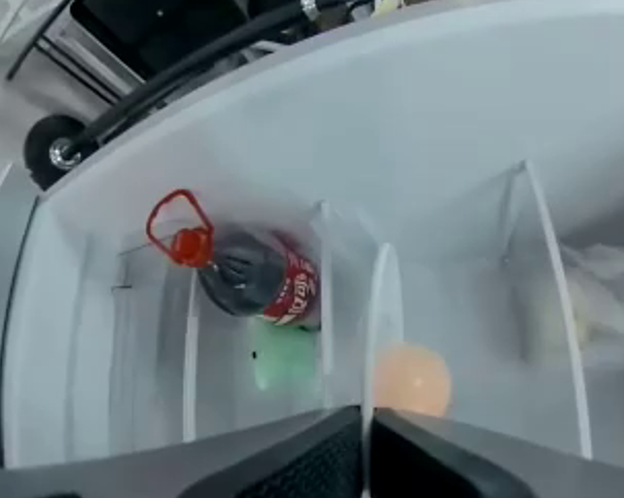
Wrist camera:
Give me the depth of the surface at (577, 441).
158 mm
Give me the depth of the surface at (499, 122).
204 mm
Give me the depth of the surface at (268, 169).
280 mm
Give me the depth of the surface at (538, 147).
221 mm
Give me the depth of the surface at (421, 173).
276 mm
